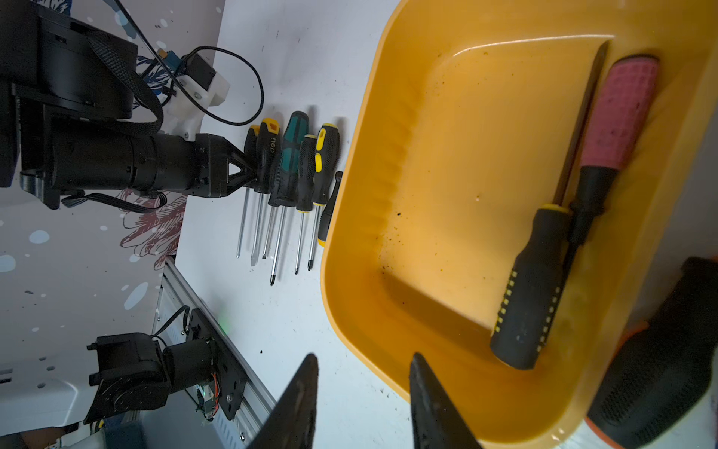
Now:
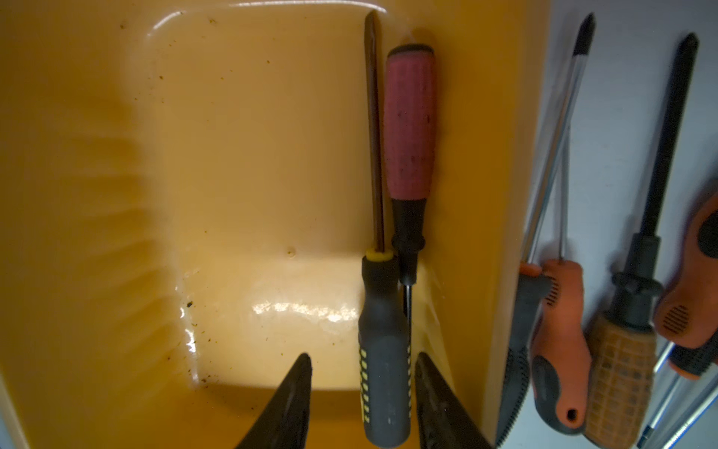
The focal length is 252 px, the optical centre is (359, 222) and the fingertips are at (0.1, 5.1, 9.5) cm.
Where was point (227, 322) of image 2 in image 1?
[415, 233]
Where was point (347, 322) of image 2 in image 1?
[503, 264]
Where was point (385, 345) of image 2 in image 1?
[537, 272]
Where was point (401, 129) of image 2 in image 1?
[608, 111]
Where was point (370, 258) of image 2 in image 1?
[546, 207]
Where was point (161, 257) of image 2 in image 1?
[399, 179]
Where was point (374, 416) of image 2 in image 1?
[505, 328]
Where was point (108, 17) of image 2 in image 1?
[438, 50]
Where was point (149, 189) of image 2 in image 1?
[411, 140]
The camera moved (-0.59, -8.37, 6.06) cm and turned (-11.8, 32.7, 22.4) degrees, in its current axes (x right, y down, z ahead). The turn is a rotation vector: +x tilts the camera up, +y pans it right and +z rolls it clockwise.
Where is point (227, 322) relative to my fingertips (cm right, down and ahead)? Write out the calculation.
In image 1: (415, 233)
Lens distortion: small
Without the rotation = (415, 233) rotated by (11.8, -32.7, -22.4) degrees = (259, 186)
Disparity in y = 186 − 322 = -136 px
Pixels from centre = 186 − 222 = -36 px
Depth = (focal length × move down − pixels from centre × move ahead) ÷ disparity = (252 × (-8.37) − (-36) × 6.06) ÷ (-136) = (-2109.24 − (-218.16)) ÷ (-136) = -1891.08 ÷ (-136) = 13.9 cm
Right of the camera ≈ -7.3 cm
Down from the camera ≈ 5.2 cm
From the fingertips = (right, down, depth) − fingertips = (-7.3, 5.2, 13.9) − (0.1, 5.1, 9.5) = (-7.4, 0.1, 4.4) cm
If I closed now, would that point be between the fingertips? no
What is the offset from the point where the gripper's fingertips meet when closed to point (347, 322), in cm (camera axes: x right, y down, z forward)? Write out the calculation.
In image 1: (503, 264)
Lens distortion: small
Without the rotation = (503, 264) rotated by (11.8, -32.7, -22.4) degrees = (344, 185)
Disparity in y = 185 − 322 = -137 px
Pixels from centre = 185 − 222 = -37 px
Depth = (focal length × move down − pixels from centre × move ahead) ÷ disparity = (252 × (-8.37) − (-37) × 6.06) ÷ (-137) = (-2109.24 − (-224.22)) ÷ (-137) = -1885.02 ÷ (-137) = 13.8 cm
Right of the camera ≈ -0.6 cm
Down from the camera ≈ 5.1 cm
From the fingertips = (right, down, depth) − fingertips = (-0.6, 5.1, 13.8) − (0.1, 5.1, 9.5) = (-0.7, 0.0, 4.3) cm
If I closed now, would that point be between the fingertips? no
